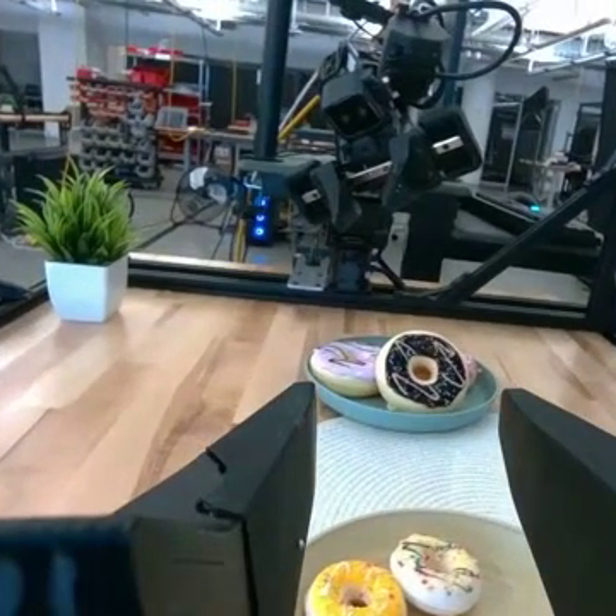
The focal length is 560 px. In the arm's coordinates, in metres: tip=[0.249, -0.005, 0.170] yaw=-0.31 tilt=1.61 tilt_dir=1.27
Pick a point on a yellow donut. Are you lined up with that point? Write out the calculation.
Yellow donut: at (355, 589)
Spot straight below the gripper: below the picture
Gap right in the picture ≈ 0.000 m
Gap up in the picture ≈ 0.107 m
Picture right, in the arm's axes = (cos(yaw), sin(yaw)) = (cos(-0.31), sin(-0.31)) = (0.952, -0.305)
Picture up, in the arm's axes = (-sin(yaw), cos(yaw)) = (0.305, 0.952)
Move = gap right × picture right + gap up × picture up = 0.000 × (0.952, -0.305) + 0.107 × (0.305, 0.952) = (0.033, 0.102) m
Goal = tip + move = (0.249, -0.005) + (0.033, 0.102) = (0.282, 0.097) m
Length of the move = √(0.033² + 0.102²) = 0.107 m
Lined up (within 0.02 m)? 0.107 ≥ 0.02, so no
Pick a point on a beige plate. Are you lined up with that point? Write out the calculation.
Beige plate: at (363, 539)
Spot straight below the gripper: below the picture
Gap right in the picture ≈ 0.004 m
Gap up in the picture ≈ 0.140 m
Picture right, in the arm's axes = (cos(yaw), sin(yaw)) = (cos(-0.31), sin(-0.31)) = (0.952, -0.305)
Picture up, in the arm's axes = (-sin(yaw), cos(yaw)) = (0.305, 0.952)
Move = gap right × picture right + gap up × picture up = 0.004 × (0.952, -0.305) + 0.140 × (0.305, 0.952) = (0.047, 0.132) m
Goal = tip + move = (0.249, -0.005) + (0.047, 0.132) = (0.296, 0.127) m
Length of the move = √(0.047² + 0.132²) = 0.140 m
Lined up (within 0.02 m)? 0.140 ≥ 0.02, so no
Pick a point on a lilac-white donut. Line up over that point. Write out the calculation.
Lilac-white donut: at (344, 360)
Spot straight below the gripper: below the picture
Gap right in the picture ≈ -0.017 m
Gap up in the picture ≈ 0.345 m
Picture right, in the arm's axes = (cos(yaw), sin(yaw)) = (cos(-0.31), sin(-0.31)) = (0.952, -0.305)
Picture up, in the arm's axes = (-sin(yaw), cos(yaw)) = (0.305, 0.952)
Move = gap right × picture right + gap up × picture up = -0.017 × (0.952, -0.305) + 0.345 × (0.305, 0.952) = (0.089, 0.334) m
Goal = tip + move = (0.249, -0.005) + (0.089, 0.334) = (0.338, 0.329) m
Length of the move = √(0.089² + 0.334²) = 0.346 m
Lined up to begin with (within 0.02 m)? 0.346 ≥ 0.02, so no
